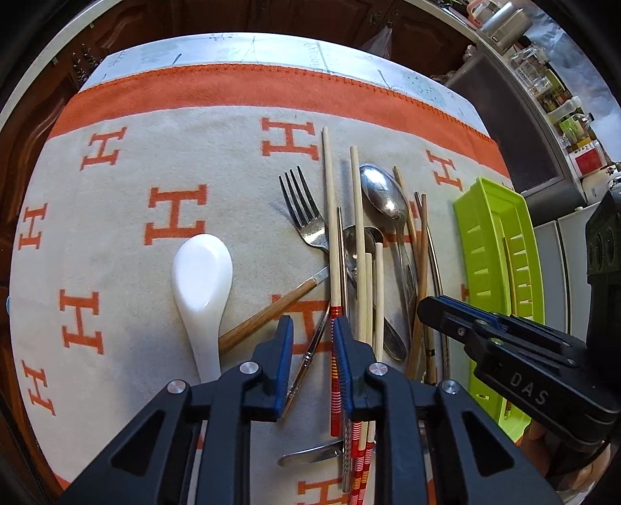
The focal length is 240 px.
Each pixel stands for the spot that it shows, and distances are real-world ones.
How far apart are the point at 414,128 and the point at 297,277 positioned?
8.55 inches

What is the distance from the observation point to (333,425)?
0.132 m

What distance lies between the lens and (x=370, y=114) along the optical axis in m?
0.209

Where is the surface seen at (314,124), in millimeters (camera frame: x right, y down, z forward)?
(5, -125, 187)

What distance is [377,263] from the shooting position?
16.4 centimetres

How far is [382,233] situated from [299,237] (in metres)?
0.067

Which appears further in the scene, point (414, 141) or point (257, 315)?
point (414, 141)

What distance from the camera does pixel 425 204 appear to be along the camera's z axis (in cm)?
19.1

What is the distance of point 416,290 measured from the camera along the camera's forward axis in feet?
0.584

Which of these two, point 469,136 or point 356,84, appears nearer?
point 356,84

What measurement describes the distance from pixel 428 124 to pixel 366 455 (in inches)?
13.79

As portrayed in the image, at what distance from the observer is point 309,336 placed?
0.152 metres

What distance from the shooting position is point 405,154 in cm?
20.8

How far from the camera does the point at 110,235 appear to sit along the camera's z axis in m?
0.128

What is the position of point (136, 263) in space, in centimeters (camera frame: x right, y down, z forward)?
(-11.7, -0.1, 13.2)

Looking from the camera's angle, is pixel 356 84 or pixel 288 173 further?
pixel 356 84

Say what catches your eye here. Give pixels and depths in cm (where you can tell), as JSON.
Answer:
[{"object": "white ceramic spoon", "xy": [202, 272], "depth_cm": 13.0}, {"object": "red-striped chopstick", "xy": [336, 369]}, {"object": "wood-handled utensil", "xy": [268, 315], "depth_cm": 14.6}, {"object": "fork", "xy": [314, 232], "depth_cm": 16.5}, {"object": "steel spoon", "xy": [382, 194], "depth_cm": 17.8}]

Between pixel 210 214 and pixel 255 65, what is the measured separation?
186 millimetres
